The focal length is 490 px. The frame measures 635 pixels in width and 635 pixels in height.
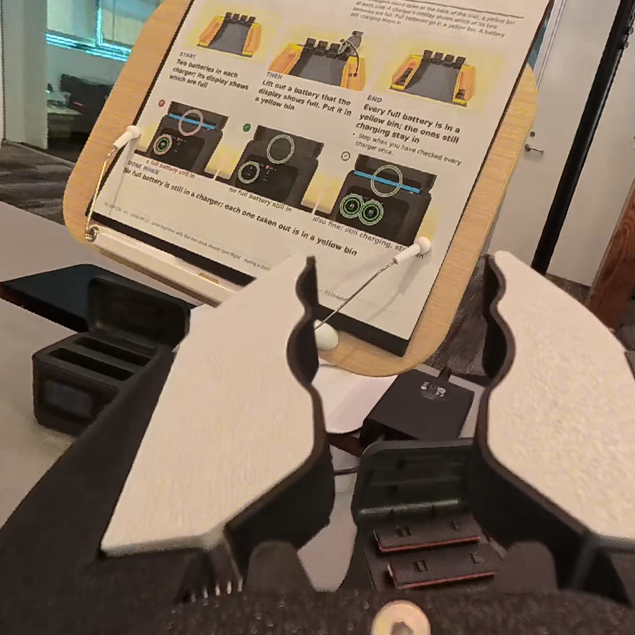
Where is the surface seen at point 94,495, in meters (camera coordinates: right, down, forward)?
(-0.029, 0.024, 0.075)

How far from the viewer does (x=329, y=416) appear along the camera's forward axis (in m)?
0.405

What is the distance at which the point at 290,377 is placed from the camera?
89 mm

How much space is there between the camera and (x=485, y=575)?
0.225 meters

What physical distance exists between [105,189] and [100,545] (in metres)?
0.395

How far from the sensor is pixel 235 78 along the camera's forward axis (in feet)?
1.250

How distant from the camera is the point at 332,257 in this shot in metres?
0.321

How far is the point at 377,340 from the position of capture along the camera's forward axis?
0.300 metres

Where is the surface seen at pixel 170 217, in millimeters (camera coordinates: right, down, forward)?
(-103, -76, 381)

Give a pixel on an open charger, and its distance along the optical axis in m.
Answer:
(427,522), 0.250 m

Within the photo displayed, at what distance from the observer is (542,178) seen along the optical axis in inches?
136.48

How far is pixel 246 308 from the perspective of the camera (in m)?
0.108
